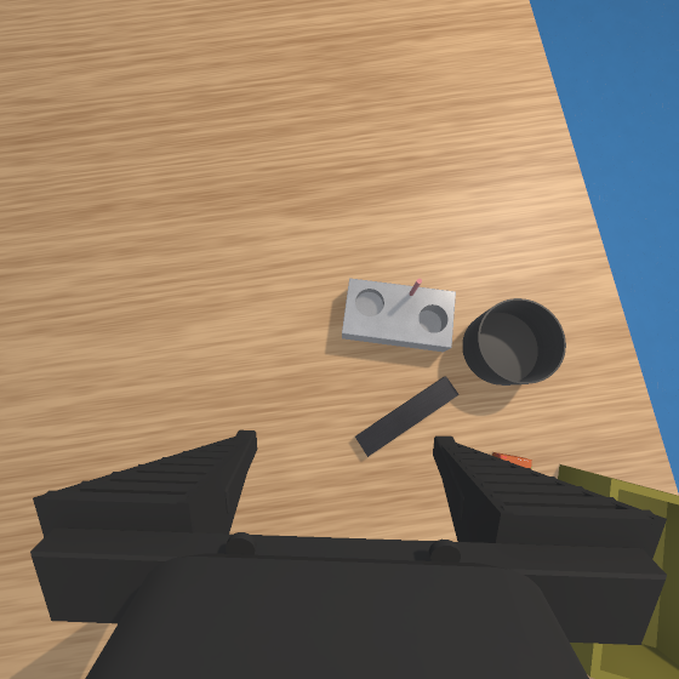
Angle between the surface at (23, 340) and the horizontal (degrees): 0
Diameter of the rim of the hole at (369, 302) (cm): 2.5
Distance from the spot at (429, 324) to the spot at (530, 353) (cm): 9.4
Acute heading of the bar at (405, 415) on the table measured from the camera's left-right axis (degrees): 33
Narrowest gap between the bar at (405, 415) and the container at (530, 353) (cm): 2.4
